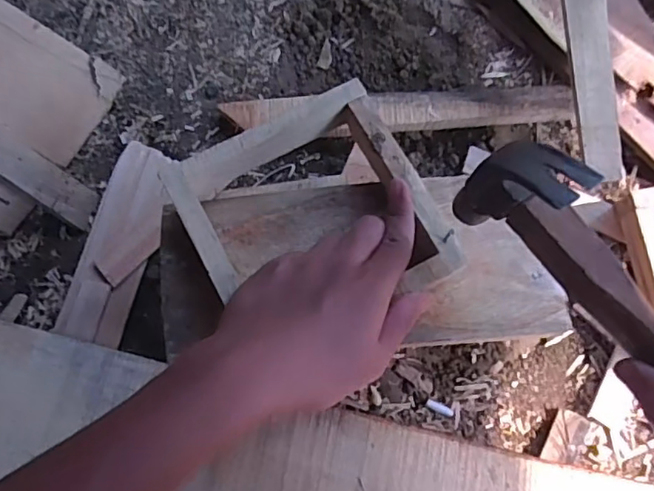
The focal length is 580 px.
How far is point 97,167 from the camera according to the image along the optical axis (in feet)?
1.770

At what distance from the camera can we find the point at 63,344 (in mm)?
475

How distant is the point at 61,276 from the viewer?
0.513 meters

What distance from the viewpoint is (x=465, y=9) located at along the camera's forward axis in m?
0.565

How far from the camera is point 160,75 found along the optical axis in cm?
56.6

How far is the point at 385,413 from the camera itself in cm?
48.3

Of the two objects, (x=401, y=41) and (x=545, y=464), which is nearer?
(x=545, y=464)

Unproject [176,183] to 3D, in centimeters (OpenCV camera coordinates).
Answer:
(-9.8, -4.1, 37.6)

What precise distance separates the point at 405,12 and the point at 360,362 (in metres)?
0.385

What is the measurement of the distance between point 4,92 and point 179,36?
6.89 inches

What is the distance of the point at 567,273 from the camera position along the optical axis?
284 mm

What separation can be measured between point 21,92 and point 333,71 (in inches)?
10.98

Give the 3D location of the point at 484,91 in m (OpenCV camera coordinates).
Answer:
(0.149, -0.146, 0.546)

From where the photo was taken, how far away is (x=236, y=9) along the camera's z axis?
0.579 meters

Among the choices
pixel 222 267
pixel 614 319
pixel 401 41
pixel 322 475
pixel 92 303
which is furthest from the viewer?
pixel 401 41

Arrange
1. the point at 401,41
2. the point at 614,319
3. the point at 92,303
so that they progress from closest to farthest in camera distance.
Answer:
the point at 614,319, the point at 92,303, the point at 401,41

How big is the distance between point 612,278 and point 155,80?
455 mm

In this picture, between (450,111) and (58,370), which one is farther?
(450,111)

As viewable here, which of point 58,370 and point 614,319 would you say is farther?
point 58,370

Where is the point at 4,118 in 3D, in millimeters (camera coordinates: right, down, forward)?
(-271, -106, 485)

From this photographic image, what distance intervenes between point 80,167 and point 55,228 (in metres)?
0.063

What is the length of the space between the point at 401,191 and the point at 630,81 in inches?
11.66

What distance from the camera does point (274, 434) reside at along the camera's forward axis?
1.495ft
